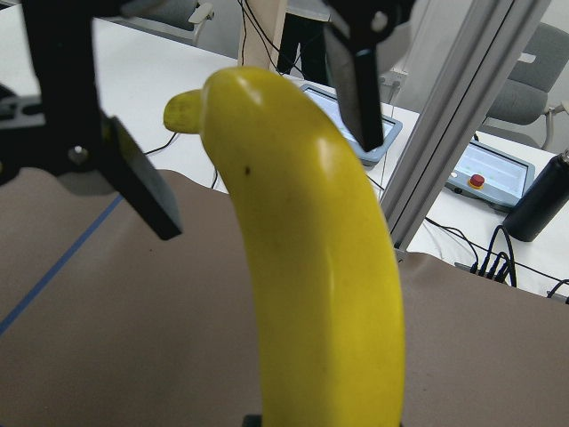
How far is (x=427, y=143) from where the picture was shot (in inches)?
19.15

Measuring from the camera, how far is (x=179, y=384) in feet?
1.430

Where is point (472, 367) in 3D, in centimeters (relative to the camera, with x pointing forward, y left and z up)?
(51.2, -23.5, -19.5)

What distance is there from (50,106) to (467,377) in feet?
1.760

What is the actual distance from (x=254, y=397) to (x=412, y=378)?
190mm

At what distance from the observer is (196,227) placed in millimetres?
597

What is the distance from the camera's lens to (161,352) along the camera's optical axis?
0.457m

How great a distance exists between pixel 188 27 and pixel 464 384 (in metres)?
1.928

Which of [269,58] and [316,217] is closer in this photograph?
[316,217]

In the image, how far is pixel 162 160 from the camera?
0.859 m

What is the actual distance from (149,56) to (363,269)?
4.032 ft

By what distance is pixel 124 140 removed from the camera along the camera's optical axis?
13.5cm

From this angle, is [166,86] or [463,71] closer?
[463,71]

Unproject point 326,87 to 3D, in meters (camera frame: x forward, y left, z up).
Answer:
(1.167, -0.119, 0.353)

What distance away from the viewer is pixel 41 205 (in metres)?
0.575

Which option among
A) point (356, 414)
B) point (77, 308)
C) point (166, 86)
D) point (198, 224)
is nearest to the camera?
point (356, 414)

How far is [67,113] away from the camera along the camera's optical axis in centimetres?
11.5

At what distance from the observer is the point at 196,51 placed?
49.14 inches

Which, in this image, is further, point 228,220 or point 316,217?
point 228,220

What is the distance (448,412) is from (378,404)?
0.432 meters

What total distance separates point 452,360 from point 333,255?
48.4cm

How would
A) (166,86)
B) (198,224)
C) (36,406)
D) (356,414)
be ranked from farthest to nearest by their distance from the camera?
(166,86)
(198,224)
(36,406)
(356,414)

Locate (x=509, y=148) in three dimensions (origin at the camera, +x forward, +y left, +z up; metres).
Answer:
(1.130, -0.621, 0.176)
